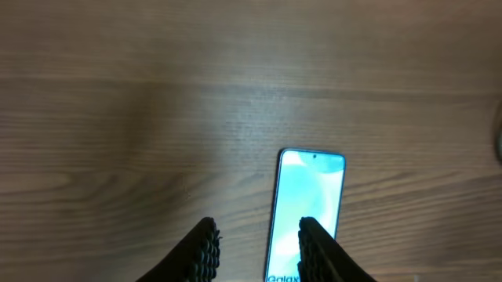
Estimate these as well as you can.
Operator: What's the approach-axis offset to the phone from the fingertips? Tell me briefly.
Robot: The phone: 162mm.
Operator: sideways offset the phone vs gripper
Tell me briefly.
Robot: Best guess: 64mm to the right.
